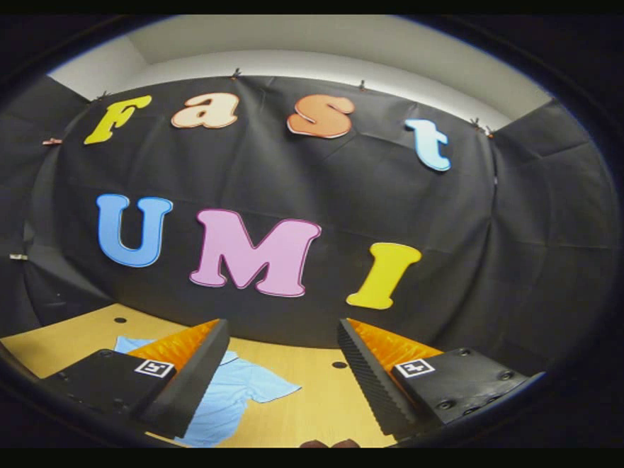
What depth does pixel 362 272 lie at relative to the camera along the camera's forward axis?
0.688 meters

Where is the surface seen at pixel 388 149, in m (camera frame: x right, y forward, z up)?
(0.261, 0.617, 0.314)

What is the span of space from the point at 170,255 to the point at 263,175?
0.446m

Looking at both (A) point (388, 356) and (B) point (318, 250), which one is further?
(B) point (318, 250)

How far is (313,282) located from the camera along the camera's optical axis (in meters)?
0.679

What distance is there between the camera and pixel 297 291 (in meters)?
0.681

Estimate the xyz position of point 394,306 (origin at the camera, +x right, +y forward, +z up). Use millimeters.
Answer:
(327, 729, -303)

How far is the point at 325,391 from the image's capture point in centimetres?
51.6

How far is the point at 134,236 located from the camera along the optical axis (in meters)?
0.562

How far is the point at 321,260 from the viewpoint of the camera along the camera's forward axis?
66.6 cm

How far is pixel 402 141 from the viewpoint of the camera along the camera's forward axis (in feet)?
2.022

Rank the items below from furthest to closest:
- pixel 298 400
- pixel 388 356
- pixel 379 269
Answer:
pixel 379 269, pixel 298 400, pixel 388 356

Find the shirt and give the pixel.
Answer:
[226, 412]

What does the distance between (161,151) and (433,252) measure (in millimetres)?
1067

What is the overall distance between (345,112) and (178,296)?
3.111 feet

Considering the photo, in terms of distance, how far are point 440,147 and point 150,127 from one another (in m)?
1.095

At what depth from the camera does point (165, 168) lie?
56.8 cm

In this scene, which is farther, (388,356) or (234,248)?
(234,248)
